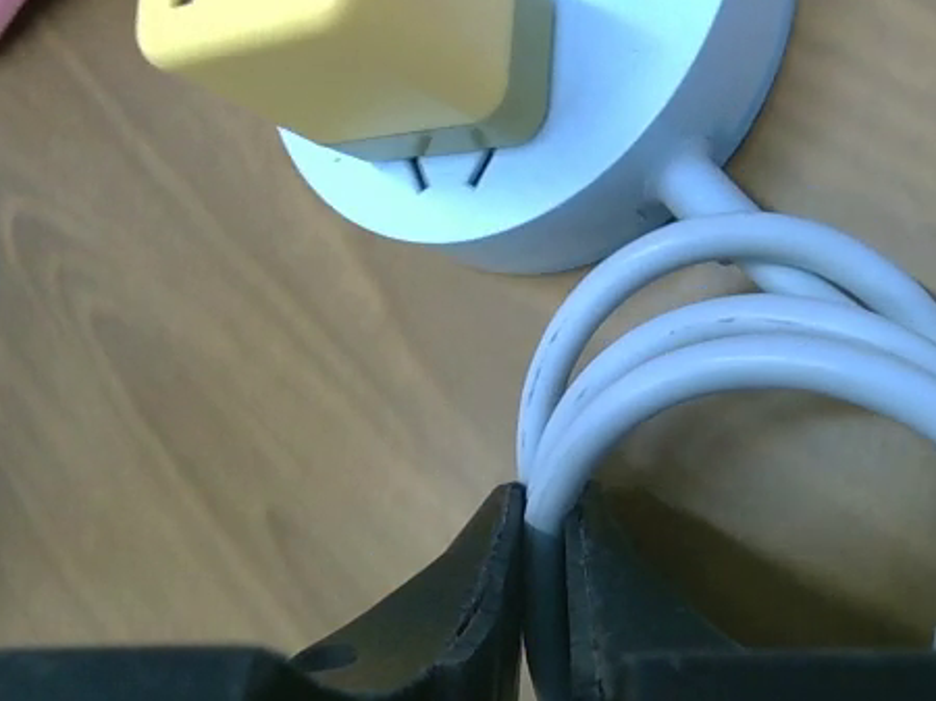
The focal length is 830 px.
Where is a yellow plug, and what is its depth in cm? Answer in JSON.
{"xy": [358, 15], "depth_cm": 9.5}
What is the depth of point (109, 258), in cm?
23.4
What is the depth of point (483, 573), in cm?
10.0
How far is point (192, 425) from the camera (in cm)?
21.1
